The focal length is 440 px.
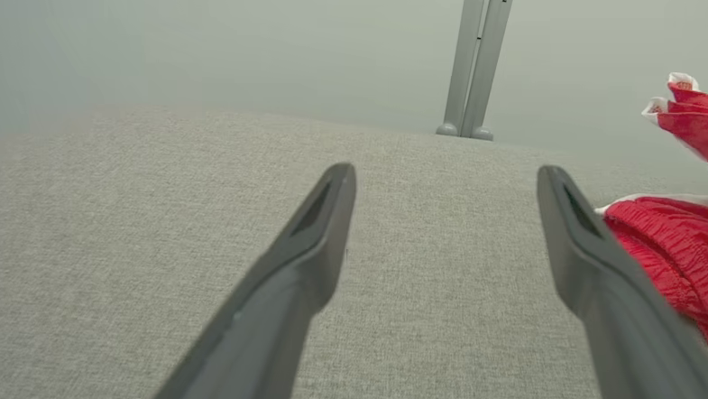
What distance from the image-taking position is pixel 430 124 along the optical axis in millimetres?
801

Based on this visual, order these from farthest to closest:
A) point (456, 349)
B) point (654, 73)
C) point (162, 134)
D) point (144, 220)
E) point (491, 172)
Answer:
point (654, 73) → point (162, 134) → point (491, 172) → point (144, 220) → point (456, 349)

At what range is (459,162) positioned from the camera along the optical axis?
415 mm

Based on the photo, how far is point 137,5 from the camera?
74.3 cm

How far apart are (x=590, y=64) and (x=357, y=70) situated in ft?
1.351

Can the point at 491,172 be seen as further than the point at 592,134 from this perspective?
No

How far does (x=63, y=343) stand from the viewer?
0.253 meters

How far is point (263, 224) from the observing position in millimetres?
326

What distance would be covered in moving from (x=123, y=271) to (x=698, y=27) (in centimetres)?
86.6

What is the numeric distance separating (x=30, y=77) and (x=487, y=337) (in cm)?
91.6

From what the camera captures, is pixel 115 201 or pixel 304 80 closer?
pixel 115 201

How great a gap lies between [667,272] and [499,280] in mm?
105

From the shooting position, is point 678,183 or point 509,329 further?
point 678,183

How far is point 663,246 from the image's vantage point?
25.1 cm

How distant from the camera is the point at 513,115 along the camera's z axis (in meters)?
0.774

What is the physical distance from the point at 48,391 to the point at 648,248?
0.337m

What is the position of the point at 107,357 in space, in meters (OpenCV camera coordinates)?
(-0.120, 0.078, 0.247)

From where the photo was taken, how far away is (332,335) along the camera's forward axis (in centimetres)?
25.4

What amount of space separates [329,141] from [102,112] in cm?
23.3

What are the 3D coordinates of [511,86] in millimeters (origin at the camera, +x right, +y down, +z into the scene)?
(282, -203, 741)

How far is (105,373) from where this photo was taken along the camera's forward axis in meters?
0.240

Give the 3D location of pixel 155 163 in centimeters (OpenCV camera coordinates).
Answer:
(-16.1, -3.1, 39.3)

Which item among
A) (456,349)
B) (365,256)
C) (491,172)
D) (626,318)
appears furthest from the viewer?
(491,172)
